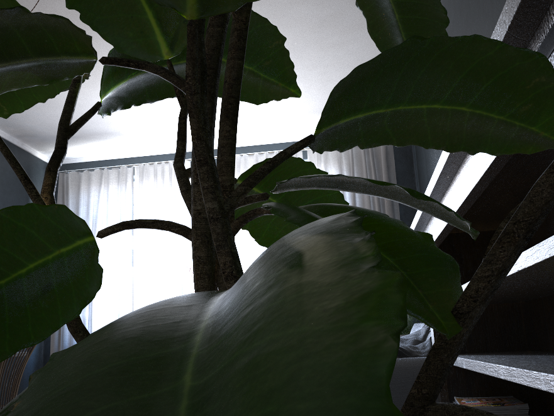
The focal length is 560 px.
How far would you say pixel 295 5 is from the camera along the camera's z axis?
3.93 meters

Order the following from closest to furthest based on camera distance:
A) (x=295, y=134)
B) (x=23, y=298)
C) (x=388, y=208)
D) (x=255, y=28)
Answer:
(x=23, y=298) < (x=255, y=28) < (x=388, y=208) < (x=295, y=134)

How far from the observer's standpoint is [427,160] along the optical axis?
16.8 ft

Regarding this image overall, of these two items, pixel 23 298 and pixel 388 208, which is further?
pixel 388 208

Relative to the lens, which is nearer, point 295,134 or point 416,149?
point 416,149

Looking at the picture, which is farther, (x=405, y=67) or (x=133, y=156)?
(x=133, y=156)

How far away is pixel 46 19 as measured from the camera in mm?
355

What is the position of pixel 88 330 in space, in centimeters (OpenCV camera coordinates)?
(-205, 133, 607)

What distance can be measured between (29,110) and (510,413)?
5.02m

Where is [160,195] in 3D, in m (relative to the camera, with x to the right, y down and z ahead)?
(-1.32, -0.14, 6.32)

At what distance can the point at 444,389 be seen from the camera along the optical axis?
227 cm

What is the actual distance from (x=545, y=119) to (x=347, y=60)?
4.50m

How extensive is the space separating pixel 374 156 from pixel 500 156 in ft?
16.4

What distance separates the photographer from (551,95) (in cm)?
40

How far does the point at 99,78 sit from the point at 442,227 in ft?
12.5

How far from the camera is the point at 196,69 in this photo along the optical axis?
1.05ft

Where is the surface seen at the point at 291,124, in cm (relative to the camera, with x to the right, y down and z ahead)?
(16, -91, 605)

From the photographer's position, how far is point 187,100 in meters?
0.33

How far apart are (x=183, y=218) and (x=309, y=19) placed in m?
2.84

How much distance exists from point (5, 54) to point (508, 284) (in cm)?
137

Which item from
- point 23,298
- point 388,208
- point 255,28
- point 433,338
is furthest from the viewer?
point 388,208

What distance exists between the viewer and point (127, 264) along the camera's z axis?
6.23 metres

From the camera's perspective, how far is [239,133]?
6.23m
